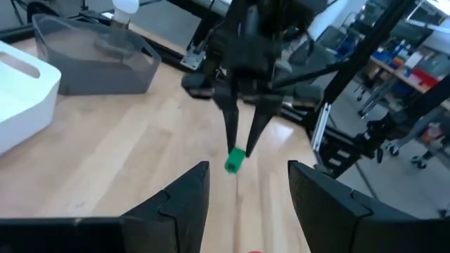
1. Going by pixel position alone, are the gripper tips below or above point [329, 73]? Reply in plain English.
In the photo, the gripper tips are below point [329, 73].
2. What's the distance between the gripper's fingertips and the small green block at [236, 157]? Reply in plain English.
Distance from the claw tips to the small green block at [236, 157] is estimated at 16.7 centimeters.
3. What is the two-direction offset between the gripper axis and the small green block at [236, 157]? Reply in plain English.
The in-plane displacement from the gripper axis to the small green block at [236, 157] amounts to 0.1 centimeters right and 7.1 centimeters down.
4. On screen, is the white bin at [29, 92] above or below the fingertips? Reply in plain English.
In the shot, the white bin at [29, 92] is above the fingertips.
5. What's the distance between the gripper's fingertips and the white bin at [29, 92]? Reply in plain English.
Distance from the claw tips to the white bin at [29, 92] is estimated at 37.4 centimeters.
